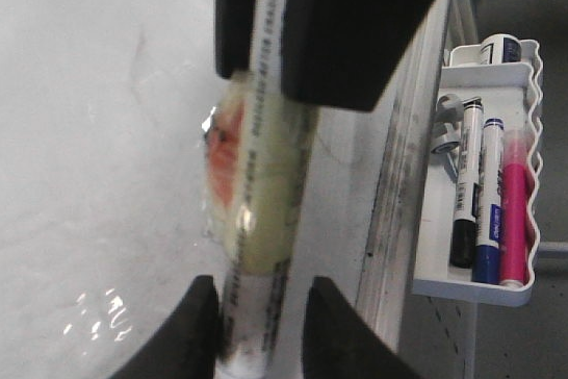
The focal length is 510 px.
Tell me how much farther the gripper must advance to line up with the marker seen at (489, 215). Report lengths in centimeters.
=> Looks like 23.4 centimeters.
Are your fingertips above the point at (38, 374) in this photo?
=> Yep.
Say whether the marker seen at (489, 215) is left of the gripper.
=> nope
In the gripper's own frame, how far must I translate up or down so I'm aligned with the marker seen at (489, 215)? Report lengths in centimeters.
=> Move 8.9 centimeters down.
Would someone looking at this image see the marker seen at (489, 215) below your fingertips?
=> Nope.
